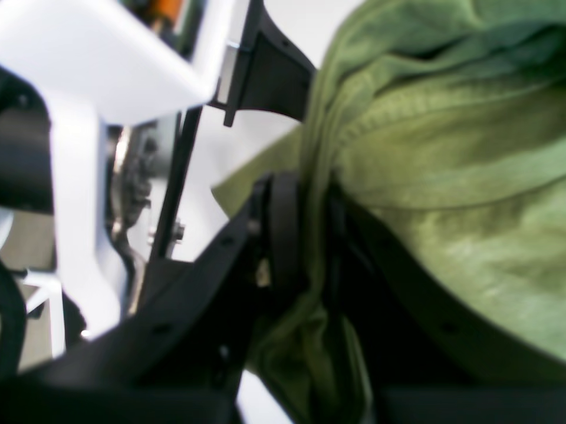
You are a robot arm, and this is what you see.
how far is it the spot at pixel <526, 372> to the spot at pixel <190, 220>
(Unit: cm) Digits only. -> 25.6
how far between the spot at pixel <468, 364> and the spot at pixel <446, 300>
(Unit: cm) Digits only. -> 1.6
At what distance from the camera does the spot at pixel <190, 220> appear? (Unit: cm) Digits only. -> 27.5
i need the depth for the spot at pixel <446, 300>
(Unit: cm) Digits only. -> 6.2
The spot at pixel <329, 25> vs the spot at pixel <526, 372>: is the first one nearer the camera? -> No
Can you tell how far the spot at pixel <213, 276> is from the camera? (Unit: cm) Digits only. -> 7.4
